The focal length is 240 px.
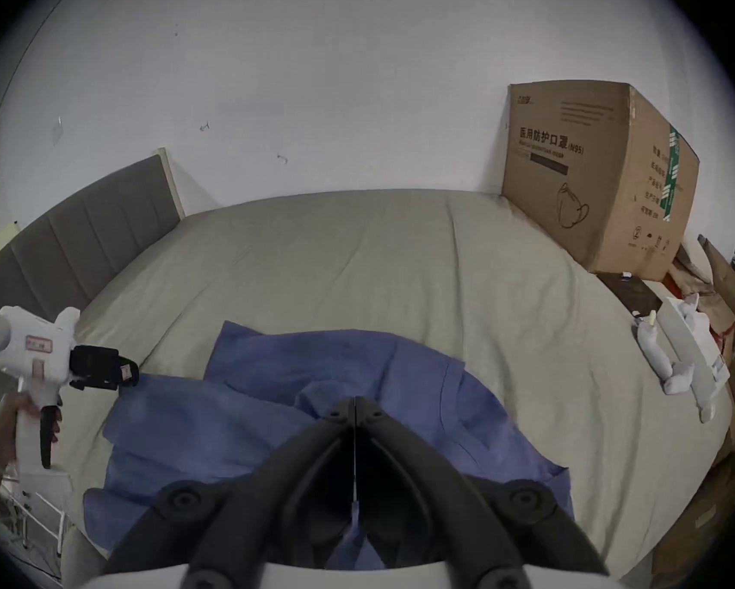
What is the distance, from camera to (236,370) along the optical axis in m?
0.277

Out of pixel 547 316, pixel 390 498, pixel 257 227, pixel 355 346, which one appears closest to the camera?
pixel 390 498

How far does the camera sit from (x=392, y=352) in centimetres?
28.7

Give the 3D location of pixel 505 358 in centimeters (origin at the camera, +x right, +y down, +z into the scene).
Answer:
(18.7, 8.5, 29.0)

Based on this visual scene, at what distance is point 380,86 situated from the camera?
0.689 meters

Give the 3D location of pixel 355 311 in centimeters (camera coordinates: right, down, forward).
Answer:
(-1.8, 2.7, 37.1)

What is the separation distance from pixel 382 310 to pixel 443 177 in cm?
79.5

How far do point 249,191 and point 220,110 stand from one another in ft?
1.297

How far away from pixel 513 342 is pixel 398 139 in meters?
0.841

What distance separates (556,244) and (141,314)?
1.062 m

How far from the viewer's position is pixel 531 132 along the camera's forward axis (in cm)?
61.4

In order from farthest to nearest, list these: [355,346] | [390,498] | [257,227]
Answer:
[257,227] → [355,346] → [390,498]

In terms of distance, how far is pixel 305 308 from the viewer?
381 mm

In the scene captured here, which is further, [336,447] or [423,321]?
[423,321]

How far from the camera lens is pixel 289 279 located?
447mm

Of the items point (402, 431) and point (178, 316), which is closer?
point (402, 431)

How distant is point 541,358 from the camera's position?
0.284m

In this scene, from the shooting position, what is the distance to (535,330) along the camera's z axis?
0.324 m

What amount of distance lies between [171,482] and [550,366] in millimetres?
485

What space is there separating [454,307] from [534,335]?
13.7 cm

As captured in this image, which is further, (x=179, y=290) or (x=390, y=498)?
(x=179, y=290)

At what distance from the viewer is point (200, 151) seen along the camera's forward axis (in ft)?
2.601

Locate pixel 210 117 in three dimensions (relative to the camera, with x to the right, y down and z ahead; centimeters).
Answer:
(-63.9, -75.1, 70.2)
